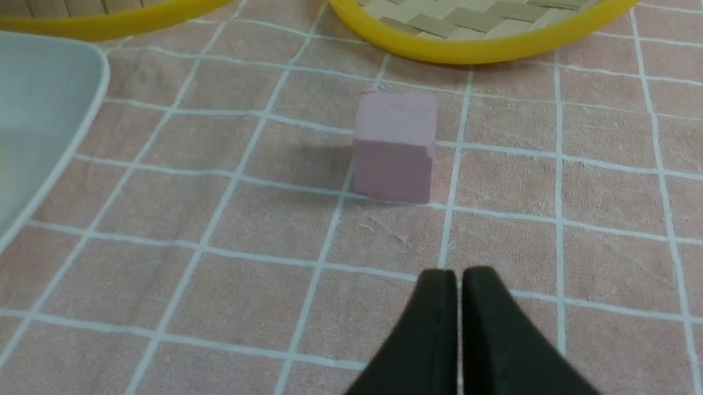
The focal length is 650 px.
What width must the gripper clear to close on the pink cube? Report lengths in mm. approximately 33 mm
